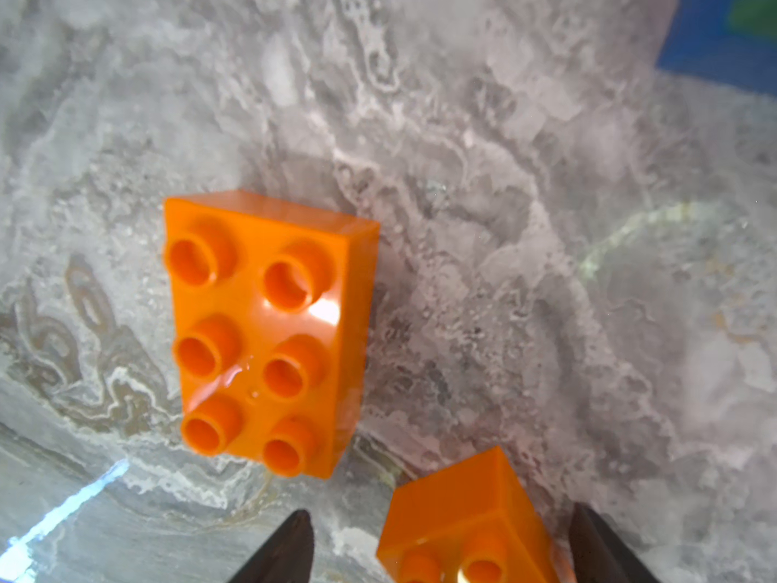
The orange brick located at 472,546 sits 2.3 centimetres from the gripper's fingertips.
